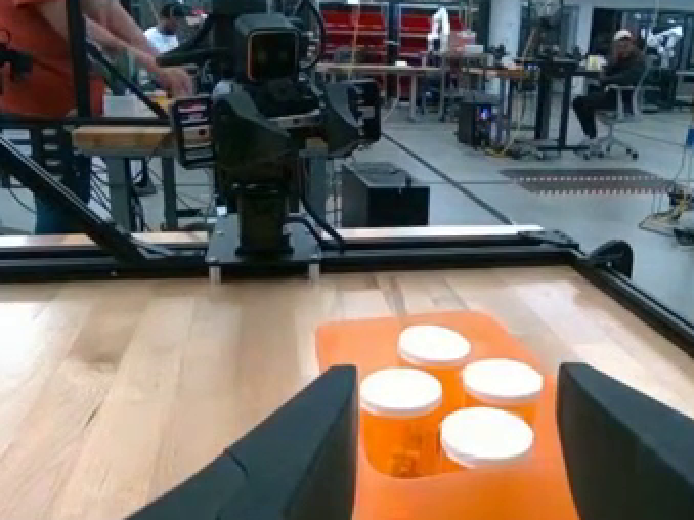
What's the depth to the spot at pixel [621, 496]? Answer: 8.2 cm
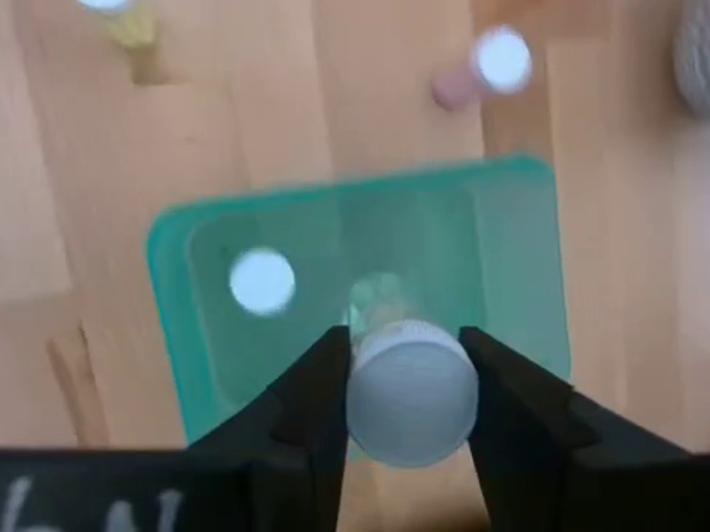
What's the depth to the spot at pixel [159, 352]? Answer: 25.7 cm
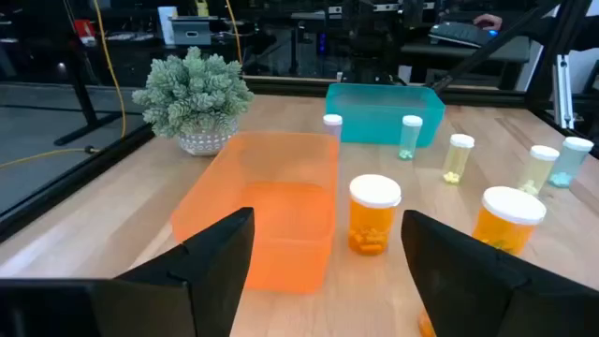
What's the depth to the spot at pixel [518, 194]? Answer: 25.7 cm
